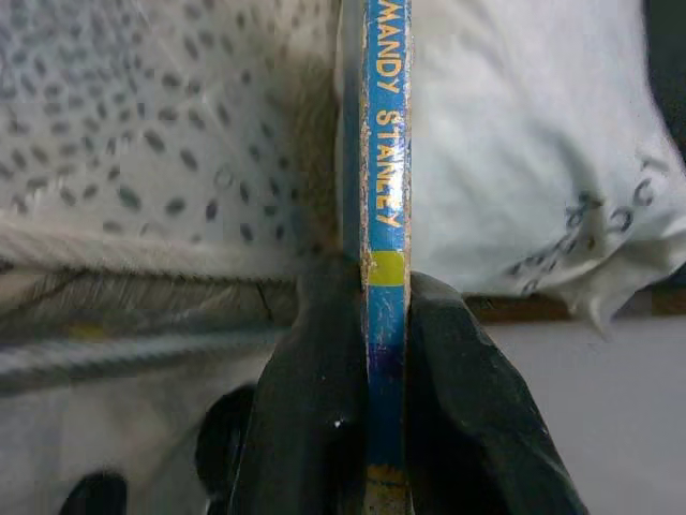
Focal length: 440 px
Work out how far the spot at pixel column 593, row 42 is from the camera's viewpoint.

Around 218 mm.

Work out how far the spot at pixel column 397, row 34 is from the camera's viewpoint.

Around 80 mm.

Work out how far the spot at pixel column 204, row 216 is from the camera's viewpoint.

Around 156 mm.

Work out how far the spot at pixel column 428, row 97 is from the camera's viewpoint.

Around 208 mm.

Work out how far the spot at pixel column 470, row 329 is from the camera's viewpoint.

Around 69 mm.

